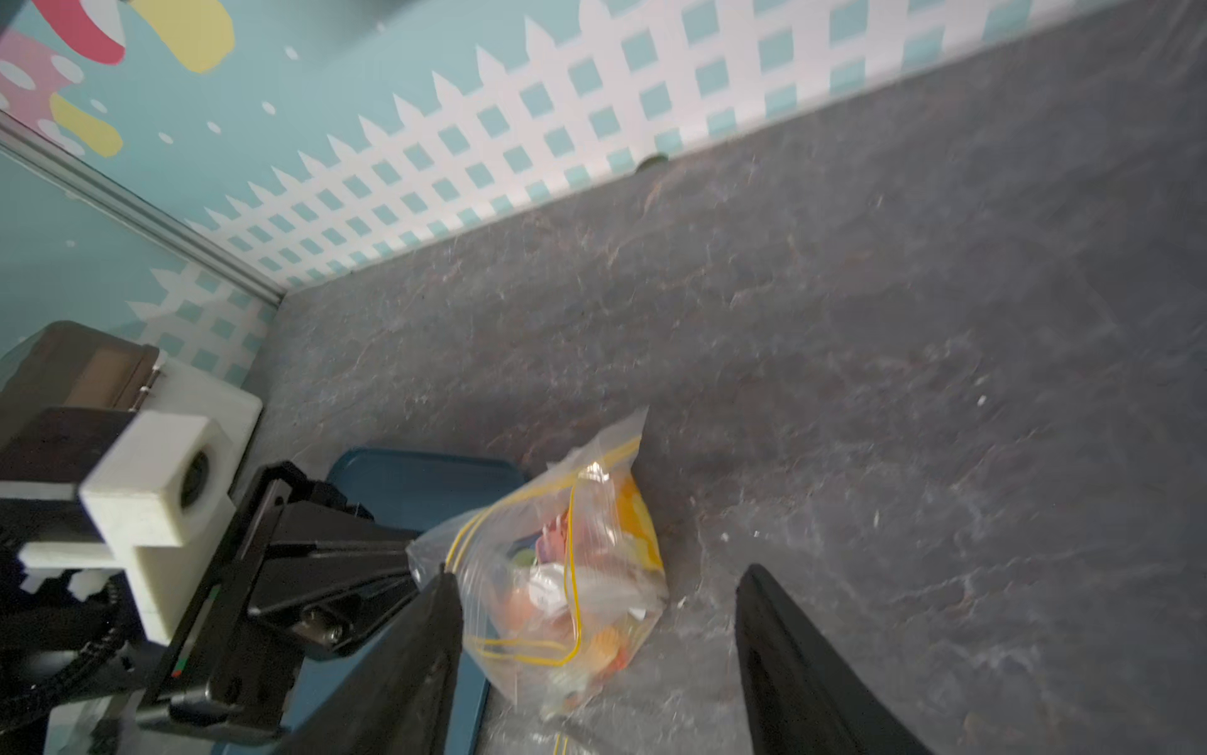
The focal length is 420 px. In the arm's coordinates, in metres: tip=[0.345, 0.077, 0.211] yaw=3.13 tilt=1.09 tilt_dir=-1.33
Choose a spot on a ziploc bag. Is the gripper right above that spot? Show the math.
Ziploc bag: at (555, 559)
Going straight down, the gripper lands at: (746, 639)
Offset right in the image ≈ -0.051 m
Offset up in the image ≈ 0.023 m
Image right, in the arm's axes = (cos(yaw), sin(yaw)) = (cos(3.13), sin(3.13)) = (-1.000, 0.012)
Image up, in the arm's axes = (-sin(yaw), cos(yaw)) = (-0.012, -1.000)
Move = offset right × image right + offset up × image up = -0.051 × (-1.000, 0.012) + 0.023 × (-0.012, -1.000) = (0.051, -0.024) m
Target = tip + move = (0.345, 0.077) + (0.051, -0.024) = (0.396, 0.053) m
Distance to move = √(0.051² + (-0.024)²) = 0.056 m
Lined up (within 0.02 m)? 0.056 ≥ 0.02, so no
